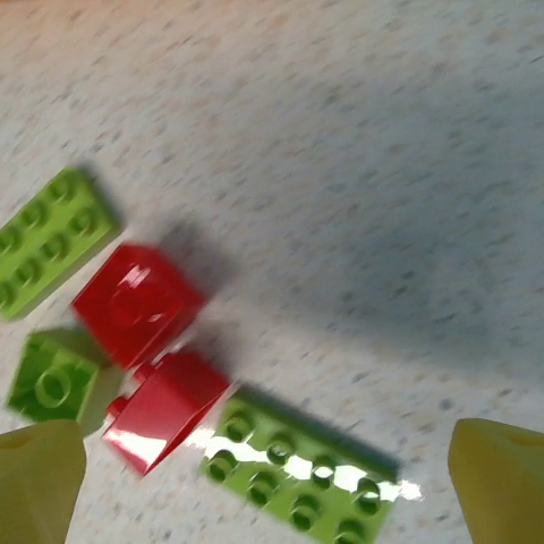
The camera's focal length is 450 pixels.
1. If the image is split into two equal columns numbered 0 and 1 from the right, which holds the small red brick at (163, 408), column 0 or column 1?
column 1
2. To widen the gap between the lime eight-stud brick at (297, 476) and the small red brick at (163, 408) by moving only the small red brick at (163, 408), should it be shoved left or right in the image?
left
